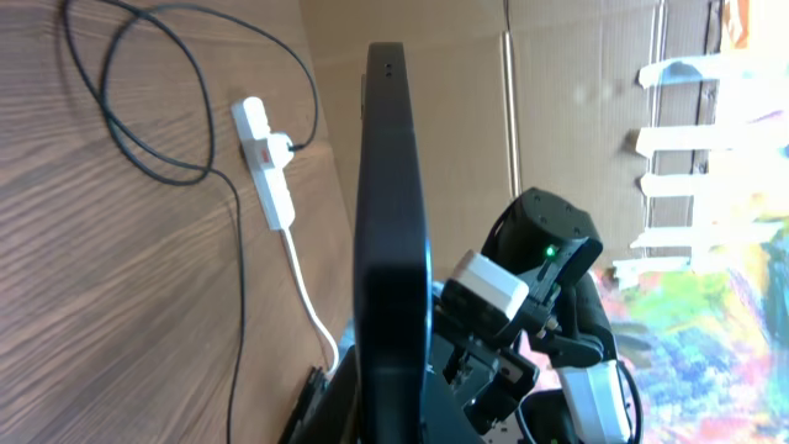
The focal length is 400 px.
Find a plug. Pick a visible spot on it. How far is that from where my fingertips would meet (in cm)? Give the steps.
Where the fingertips would meet: at (391, 365), depth ~ 9.5 cm
Plug: at (266, 146), depth ~ 58.3 cm
Ahead = object depth - fingertip depth = 58.3 - 9.5 = 48.8 cm
Right of the fingertips ~ -18.7 cm
Down from the fingertips ~ -14.6 cm
Distance = sqrt(ahead**2 + right**2 + down**2) = sqrt(48.8**2 + (-18.7)**2 + (-14.6)**2) = 54.3 cm
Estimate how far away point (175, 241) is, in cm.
44.5
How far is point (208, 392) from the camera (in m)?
0.47
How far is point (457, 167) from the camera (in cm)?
98.0
